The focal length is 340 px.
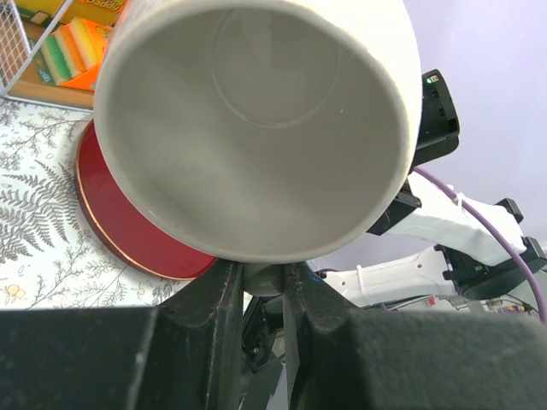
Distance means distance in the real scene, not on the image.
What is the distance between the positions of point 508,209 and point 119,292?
1.671 ft

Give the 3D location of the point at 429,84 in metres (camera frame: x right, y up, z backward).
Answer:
(0.124, 0.095, -0.254)

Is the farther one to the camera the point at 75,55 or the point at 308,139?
the point at 75,55

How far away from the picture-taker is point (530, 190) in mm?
661

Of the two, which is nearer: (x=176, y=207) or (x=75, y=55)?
(x=176, y=207)

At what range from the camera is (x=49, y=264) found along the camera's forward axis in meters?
0.377

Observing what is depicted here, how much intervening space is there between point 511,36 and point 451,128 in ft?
1.558

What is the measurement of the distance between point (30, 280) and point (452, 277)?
51.9 centimetres

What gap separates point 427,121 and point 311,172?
186mm

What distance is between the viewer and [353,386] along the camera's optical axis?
3.4 cm

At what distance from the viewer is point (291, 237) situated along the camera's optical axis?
107 millimetres

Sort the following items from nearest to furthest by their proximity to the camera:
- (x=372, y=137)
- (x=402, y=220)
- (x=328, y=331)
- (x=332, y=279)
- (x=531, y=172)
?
(x=328, y=331) → (x=372, y=137) → (x=402, y=220) → (x=332, y=279) → (x=531, y=172)

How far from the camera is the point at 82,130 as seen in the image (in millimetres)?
482

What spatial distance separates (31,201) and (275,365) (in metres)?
0.475

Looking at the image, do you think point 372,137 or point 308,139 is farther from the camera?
point 308,139

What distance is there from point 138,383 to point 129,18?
7.2 cm

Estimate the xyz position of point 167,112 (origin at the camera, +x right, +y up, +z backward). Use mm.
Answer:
(-31, 30, -104)

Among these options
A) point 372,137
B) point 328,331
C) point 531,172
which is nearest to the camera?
point 328,331

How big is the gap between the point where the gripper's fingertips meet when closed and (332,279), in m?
0.440

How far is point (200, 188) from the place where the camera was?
113 millimetres

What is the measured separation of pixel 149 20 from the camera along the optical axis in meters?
0.067

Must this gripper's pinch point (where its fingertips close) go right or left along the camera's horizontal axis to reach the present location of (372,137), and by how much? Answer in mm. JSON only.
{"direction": "right", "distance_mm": 31}

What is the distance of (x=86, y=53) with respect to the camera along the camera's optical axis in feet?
1.481

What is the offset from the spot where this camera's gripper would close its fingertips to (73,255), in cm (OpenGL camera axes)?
(-23.2, -4.0, -25.3)

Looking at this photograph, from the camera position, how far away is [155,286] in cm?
47.9

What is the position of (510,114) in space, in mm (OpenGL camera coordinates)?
(456, 176, -619)

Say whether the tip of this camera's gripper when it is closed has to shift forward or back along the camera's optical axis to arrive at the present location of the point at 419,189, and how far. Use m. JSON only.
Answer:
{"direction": "forward", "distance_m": 0.206}
